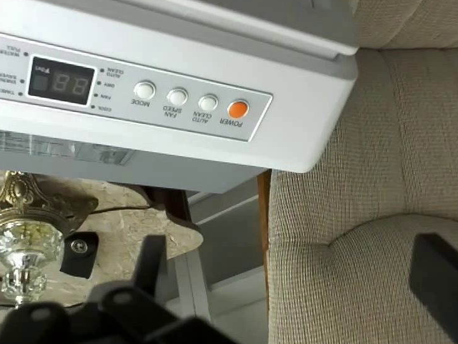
> Find the true width of the small dark display. Use a full sentence.
The true width of the small dark display is 2.6 cm.
> Need depth of the small dark display from the camera. Use a full sentence.
In camera coordinates, the small dark display has a depth of 30.9 cm.
> Give me the range from the camera to the orange power button. Use a full sentence.
The camera is separated from the orange power button by 36.1 cm.
